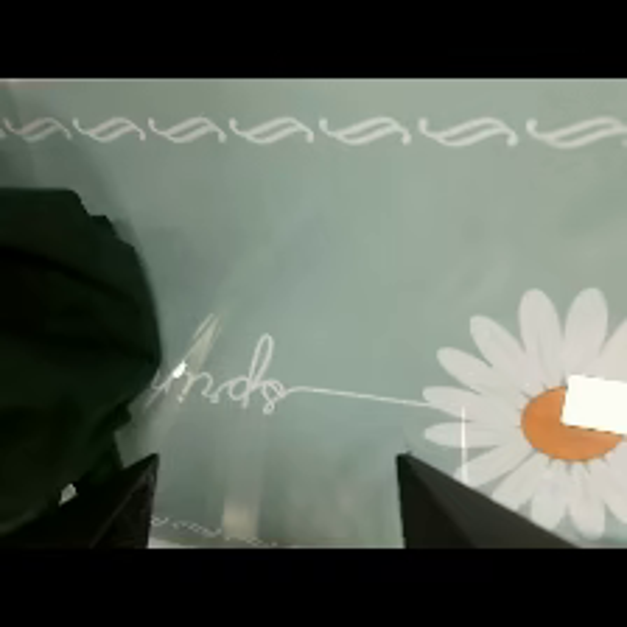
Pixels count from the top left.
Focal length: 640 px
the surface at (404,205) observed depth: 23.8 cm
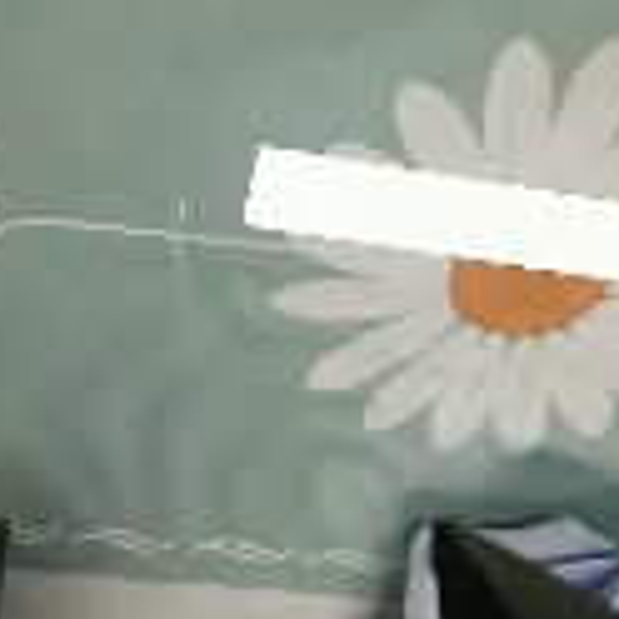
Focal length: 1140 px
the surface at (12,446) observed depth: 30.9 cm
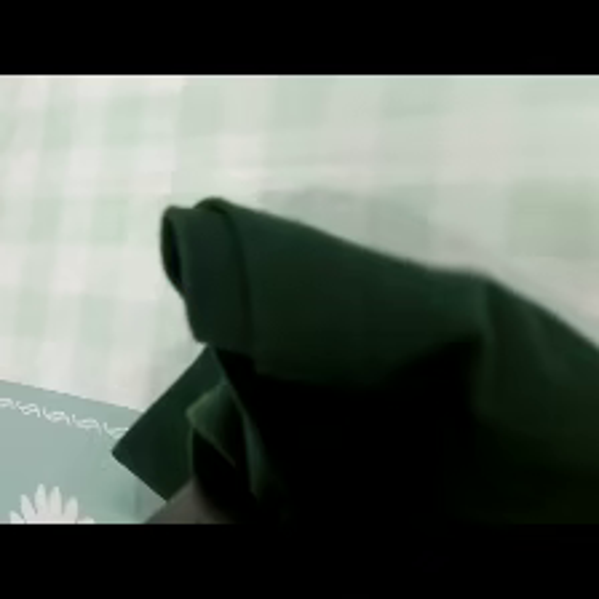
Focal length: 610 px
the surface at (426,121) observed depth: 34.3 cm
